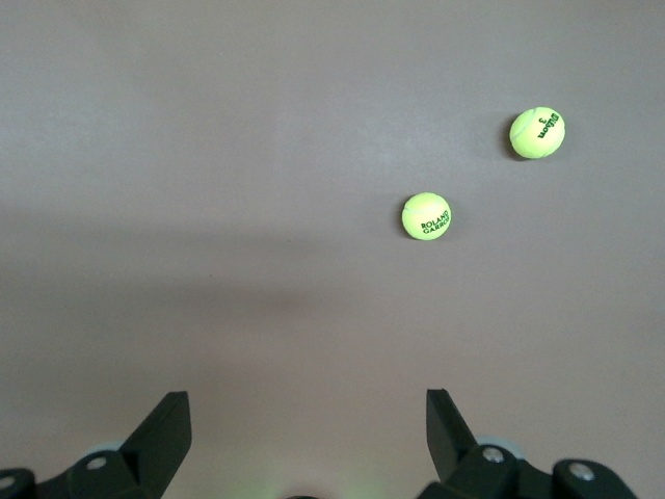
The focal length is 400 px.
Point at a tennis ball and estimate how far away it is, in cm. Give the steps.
Location: (538, 129)
Edges: (526, 110), (548, 154)
Size in the image = sqrt((548 - 526)**2 + (154 - 110)**2) = 49 px
True size ~ 6.7 cm
Depth = focal length * true size / size in the image = 400 * 6.7 / 49 = 54.7 cm
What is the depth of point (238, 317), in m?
0.650
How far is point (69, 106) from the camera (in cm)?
60.0
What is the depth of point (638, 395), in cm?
65.6
